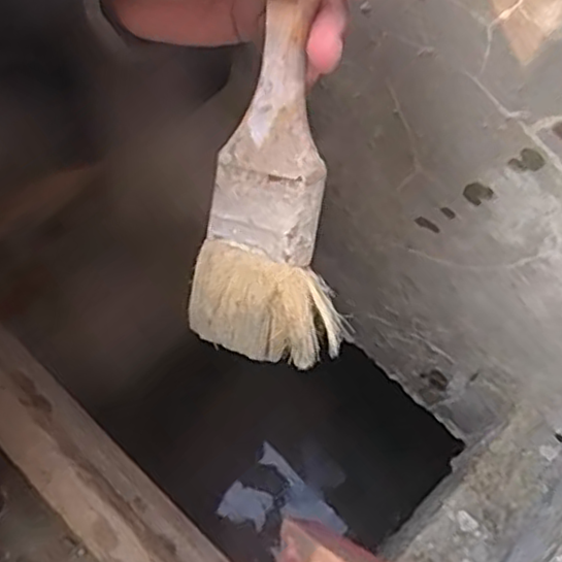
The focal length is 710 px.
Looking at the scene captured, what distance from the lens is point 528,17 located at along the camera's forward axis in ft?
0.934

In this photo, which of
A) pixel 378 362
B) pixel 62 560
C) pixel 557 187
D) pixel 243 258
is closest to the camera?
pixel 243 258

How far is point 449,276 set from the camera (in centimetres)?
48.6

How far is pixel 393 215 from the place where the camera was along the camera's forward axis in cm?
48.8

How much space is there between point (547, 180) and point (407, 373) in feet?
1.175

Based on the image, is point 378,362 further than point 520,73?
Yes

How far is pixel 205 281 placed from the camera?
0.291 metres

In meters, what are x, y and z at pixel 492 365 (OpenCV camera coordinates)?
(0.156, 0.061, 0.541)

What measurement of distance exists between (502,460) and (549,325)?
143 mm

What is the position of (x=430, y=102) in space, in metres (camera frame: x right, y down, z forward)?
(0.078, -0.094, 0.370)

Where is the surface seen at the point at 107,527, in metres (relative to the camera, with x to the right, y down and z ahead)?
(-0.104, 0.146, 0.435)

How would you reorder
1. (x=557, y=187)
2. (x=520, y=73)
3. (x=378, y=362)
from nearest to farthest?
(x=520, y=73) → (x=557, y=187) → (x=378, y=362)

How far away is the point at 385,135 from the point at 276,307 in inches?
7.65

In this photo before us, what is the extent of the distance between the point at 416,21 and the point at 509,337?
238 millimetres

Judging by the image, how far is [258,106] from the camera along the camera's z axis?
27.3cm

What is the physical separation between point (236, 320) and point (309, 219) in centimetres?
5.0

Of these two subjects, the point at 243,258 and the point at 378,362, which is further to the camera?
the point at 378,362

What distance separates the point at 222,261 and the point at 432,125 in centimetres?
16.2

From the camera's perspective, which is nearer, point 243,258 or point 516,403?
point 243,258

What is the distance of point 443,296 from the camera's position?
51.4 centimetres

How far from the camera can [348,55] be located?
15.32 inches

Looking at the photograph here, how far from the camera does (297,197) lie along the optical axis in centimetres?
26.6

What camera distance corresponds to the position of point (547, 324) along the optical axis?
44.0 centimetres
